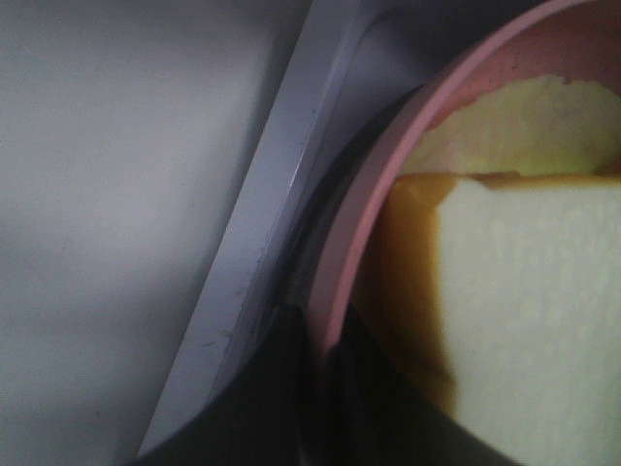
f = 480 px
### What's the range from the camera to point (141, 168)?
~19.1 cm

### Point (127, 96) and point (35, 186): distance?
~4.6 cm

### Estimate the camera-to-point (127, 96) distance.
~18.4 cm

